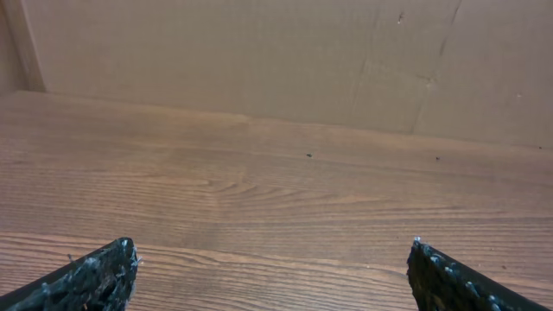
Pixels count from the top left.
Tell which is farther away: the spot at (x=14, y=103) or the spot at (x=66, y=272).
spot at (x=14, y=103)
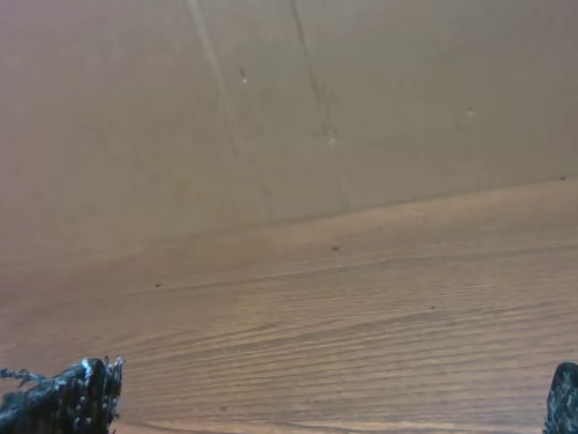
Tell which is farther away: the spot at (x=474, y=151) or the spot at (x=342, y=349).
spot at (x=474, y=151)
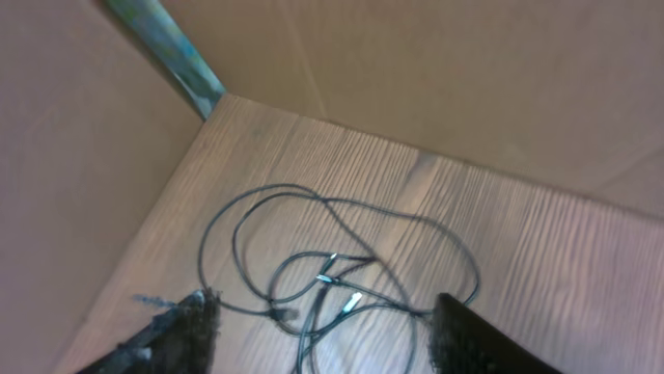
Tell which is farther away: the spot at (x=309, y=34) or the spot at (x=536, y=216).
spot at (x=536, y=216)
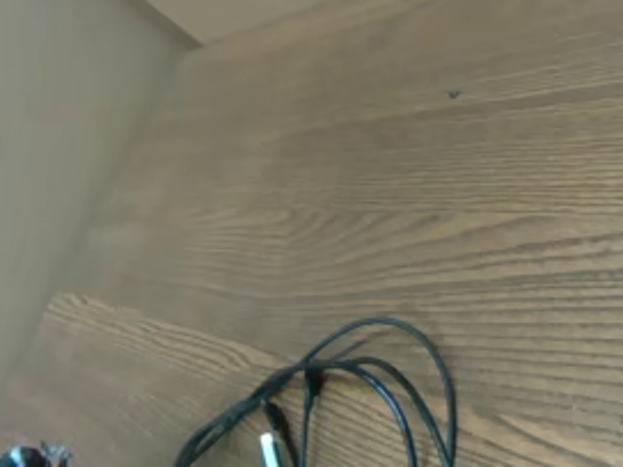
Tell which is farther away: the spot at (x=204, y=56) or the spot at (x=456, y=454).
spot at (x=204, y=56)
